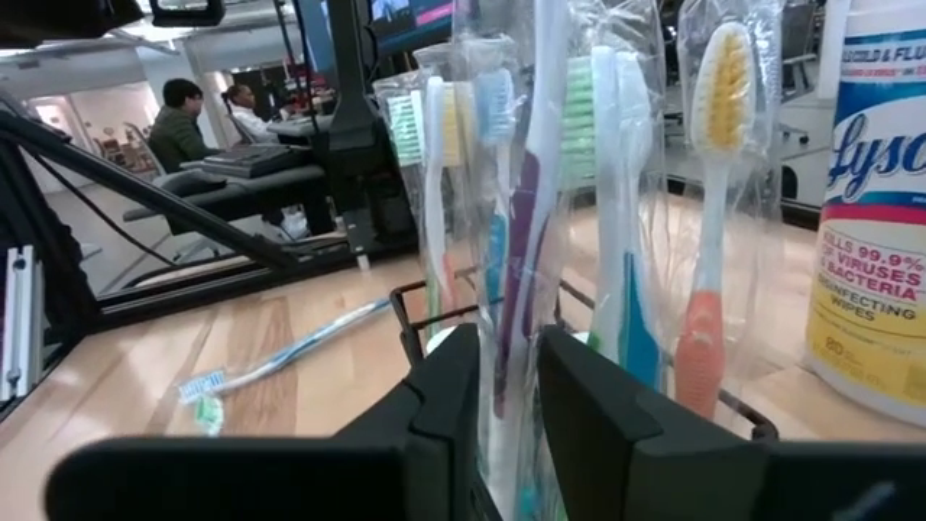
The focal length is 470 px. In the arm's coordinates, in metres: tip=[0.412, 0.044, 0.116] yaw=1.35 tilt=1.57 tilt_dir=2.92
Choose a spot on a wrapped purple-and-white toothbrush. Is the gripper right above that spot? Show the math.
Wrapped purple-and-white toothbrush: pixel (521, 217)
Going straight down, the gripper lands at: (507, 341)
Gap right in the image ≈ 0.008 m
Gap up in the image ≈ 0.005 m
Image right, in the arm's axes = (cos(yaw), sin(yaw)) = (cos(1.35), sin(1.35)) = (0.219, 0.976)
Image up, in the arm's axes = (-sin(yaw), cos(yaw)) = (-0.976, 0.219)
Move = gap right × image right + gap up × image up = 0.008 × (0.219, 0.976) + 0.005 × (-0.976, 0.219) = (-0.003, 0.009) m
New position = tip + move = (0.412, 0.044) + (-0.003, 0.009) = (0.409, 0.053) m
Length of the move = √((-0.003)² + 0.009²) = 0.009 m
Lined up (within 0.02 m)? 0.009 < 0.02, so yes
